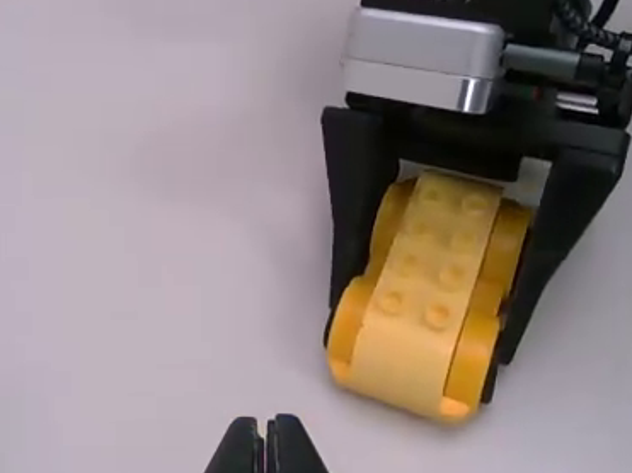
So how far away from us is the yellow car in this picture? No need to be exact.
It's roughly 23 centimeters from the lens.

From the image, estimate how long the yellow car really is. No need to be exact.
Somewhere around 9 centimeters.

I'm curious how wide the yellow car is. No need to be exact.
I'd estimate 5 centimeters.

